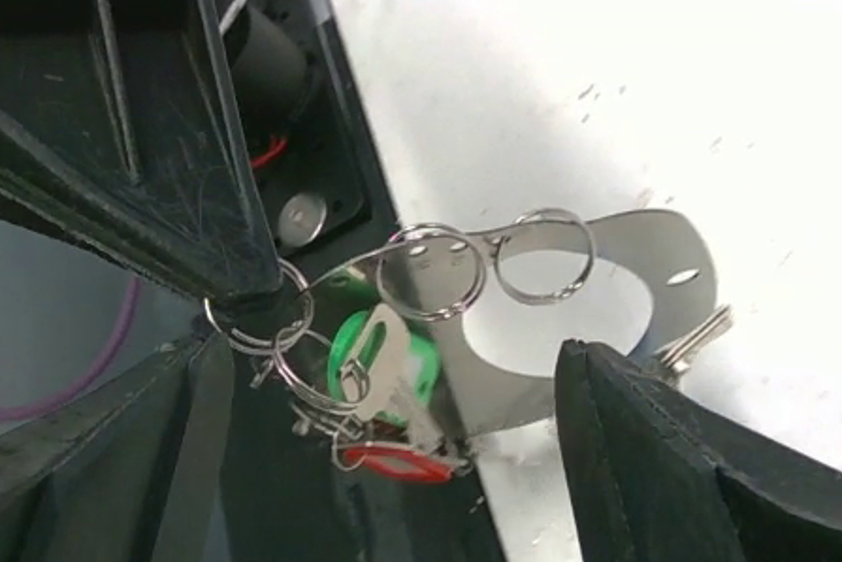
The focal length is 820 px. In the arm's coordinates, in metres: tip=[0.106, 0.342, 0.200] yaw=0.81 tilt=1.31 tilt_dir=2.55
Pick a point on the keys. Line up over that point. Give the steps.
Keys: at (370, 353)
Where the gripper would land: (662, 473)
Offset right in the picture ≈ -0.024 m
Offset up in the picture ≈ 0.011 m
Picture right, in the arm's axes = (cos(yaw), sin(yaw)) = (cos(0.81), sin(0.81)) = (0.689, 0.724)
Picture up, in the arm's axes = (-sin(yaw), cos(yaw)) = (-0.724, 0.689)
Move = offset right * picture right + offset up * picture up = -0.024 * (0.689, 0.724) + 0.011 * (-0.724, 0.689) = (-0.024, -0.010) m
New position = tip + move = (0.106, 0.342) + (-0.024, -0.010) = (0.082, 0.332) m
Length of the move = sqrt((-0.024)^2 + (-0.010)^2) = 0.026 m
Lined up before the move (within 0.02 m)? 0.026 >= 0.02, so no
